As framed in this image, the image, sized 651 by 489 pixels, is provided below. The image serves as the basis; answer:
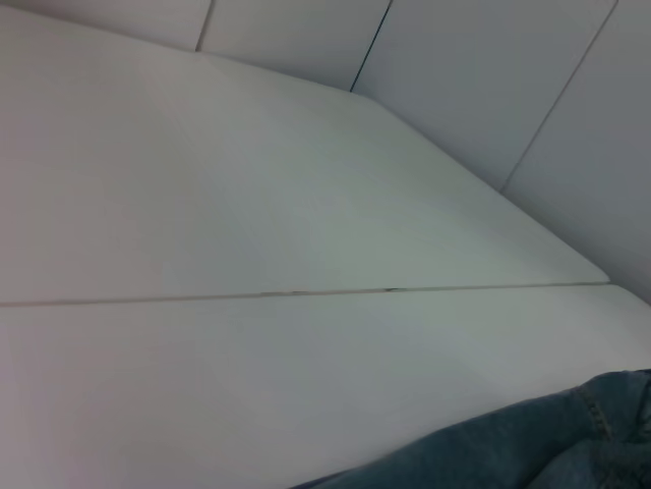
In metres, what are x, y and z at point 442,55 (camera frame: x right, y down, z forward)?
(0.215, -0.334, 1.084)

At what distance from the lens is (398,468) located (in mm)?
340

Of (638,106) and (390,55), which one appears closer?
(638,106)

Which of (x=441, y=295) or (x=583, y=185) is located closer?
(x=441, y=295)

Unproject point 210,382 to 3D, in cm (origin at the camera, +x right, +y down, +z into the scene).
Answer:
(-6.1, 7.6, 35.0)

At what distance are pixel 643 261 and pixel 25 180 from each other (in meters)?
0.766

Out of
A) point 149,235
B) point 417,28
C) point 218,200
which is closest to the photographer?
point 149,235

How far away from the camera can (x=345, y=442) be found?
1.165ft

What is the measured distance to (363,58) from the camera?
1186 millimetres

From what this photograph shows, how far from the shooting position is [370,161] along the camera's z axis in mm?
844

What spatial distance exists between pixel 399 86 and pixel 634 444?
0.837 meters

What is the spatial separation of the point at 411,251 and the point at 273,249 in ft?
0.592

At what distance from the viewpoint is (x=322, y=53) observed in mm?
1113

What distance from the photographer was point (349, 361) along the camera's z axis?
0.424 m

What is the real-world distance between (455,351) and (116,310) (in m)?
0.266

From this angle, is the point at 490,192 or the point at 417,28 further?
the point at 417,28

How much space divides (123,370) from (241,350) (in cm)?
7.7

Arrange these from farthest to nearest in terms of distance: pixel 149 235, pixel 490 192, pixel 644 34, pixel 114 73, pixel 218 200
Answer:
pixel 490 192
pixel 644 34
pixel 114 73
pixel 218 200
pixel 149 235

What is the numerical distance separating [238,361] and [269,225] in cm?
19.3

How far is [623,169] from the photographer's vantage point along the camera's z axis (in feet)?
2.840

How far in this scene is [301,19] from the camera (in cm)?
103.4

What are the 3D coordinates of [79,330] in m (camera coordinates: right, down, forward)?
(-0.131, 0.045, 0.342)

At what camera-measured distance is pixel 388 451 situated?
36.3 cm
